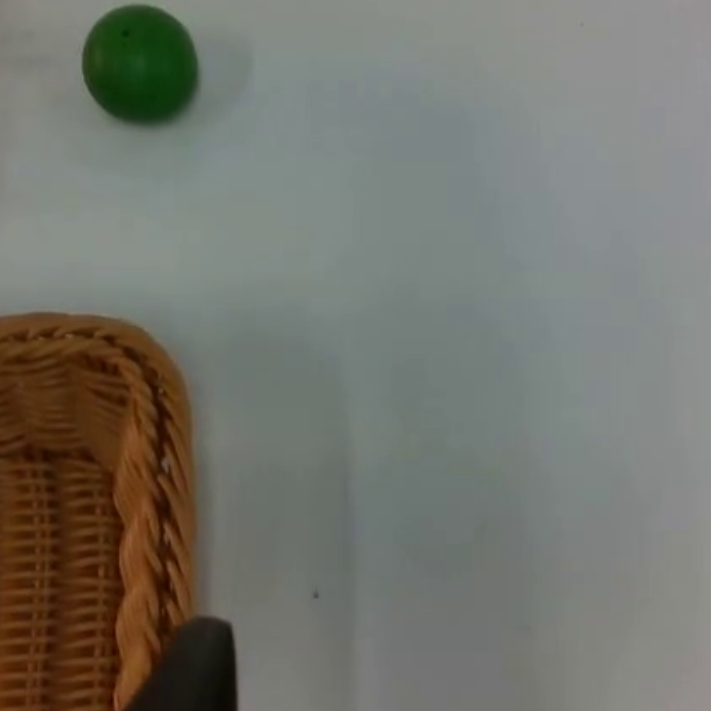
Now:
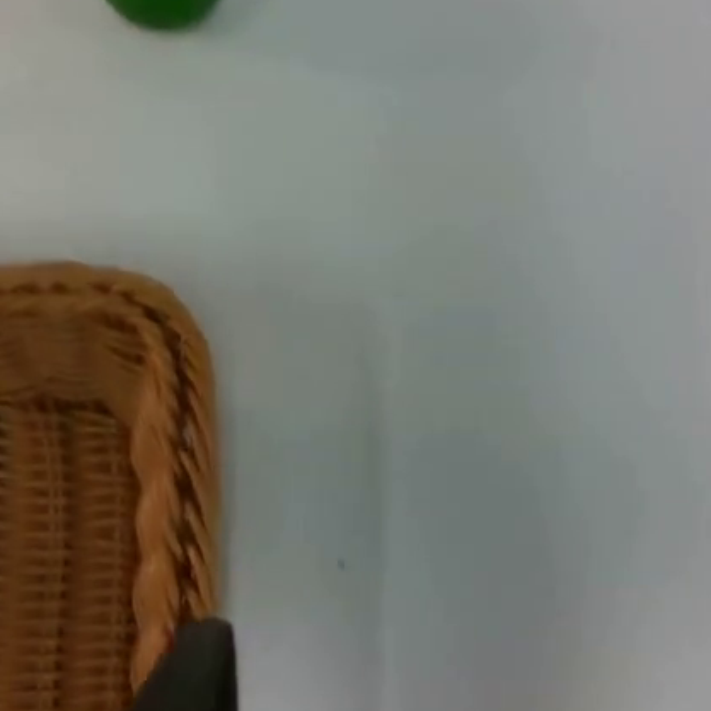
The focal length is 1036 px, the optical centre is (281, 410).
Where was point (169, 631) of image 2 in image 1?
[152, 647]
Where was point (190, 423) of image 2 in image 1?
[168, 451]
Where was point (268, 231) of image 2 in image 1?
[234, 296]
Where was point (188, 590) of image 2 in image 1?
[167, 602]
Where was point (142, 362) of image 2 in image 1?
[123, 402]
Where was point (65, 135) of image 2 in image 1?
[48, 220]
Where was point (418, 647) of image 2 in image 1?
[387, 669]
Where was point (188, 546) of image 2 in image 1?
[167, 561]
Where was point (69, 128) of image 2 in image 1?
[51, 214]
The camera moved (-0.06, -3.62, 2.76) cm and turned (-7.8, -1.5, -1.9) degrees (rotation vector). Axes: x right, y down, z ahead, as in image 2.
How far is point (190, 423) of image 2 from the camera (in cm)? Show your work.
In image 1: (168, 451)
Lens distortion: small
With the camera's turn undone = (168, 451) rotated by (7.8, 1.5, 1.9) degrees = (196, 306)
Parallax in y = 306 − 423 = -117 px
Pixels from centre = 306 − 410 = -104 px
Depth = (focal length × move down − pixels from centre × move ahead) ÷ parallax = (1036 × (-3.62) − (-104) × 2.76) ÷ (-117) = (-3750.32 − (-287.04)) ÷ (-117) = -3463.28 ÷ (-117) = 29.6 cm
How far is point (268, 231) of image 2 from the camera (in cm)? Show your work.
In image 1: (234, 296)
Lens distortion: small
With the camera's turn undone = (234, 296) rotated by (7.8, 1.5, 1.9) degrees = (267, 149)
Parallax in y = 149 − 231 = -82 px
Pixels from centre = 149 − 410 = -261 px
Depth = (focal length × move down − pixels from centre × move ahead) ÷ parallax = (1036 × (-3.62) − (-261) × 2.76) ÷ (-82) = (-3750.32 − (-720.36)) ÷ (-82) = -3029.96 ÷ (-82) = 37.0 cm
